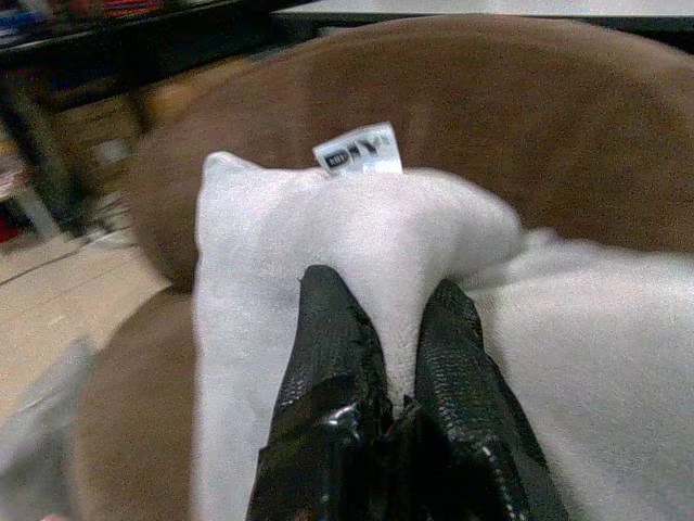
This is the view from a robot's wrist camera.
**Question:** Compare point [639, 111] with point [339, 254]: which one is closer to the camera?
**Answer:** Point [339, 254].

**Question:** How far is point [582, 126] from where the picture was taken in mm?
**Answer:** 461 millimeters.

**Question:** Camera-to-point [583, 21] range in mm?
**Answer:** 565 millimeters.

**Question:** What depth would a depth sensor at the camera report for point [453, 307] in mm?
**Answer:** 76 millimeters.

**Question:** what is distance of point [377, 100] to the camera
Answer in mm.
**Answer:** 644 millimeters.

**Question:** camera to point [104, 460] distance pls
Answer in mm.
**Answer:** 516 millimeters.

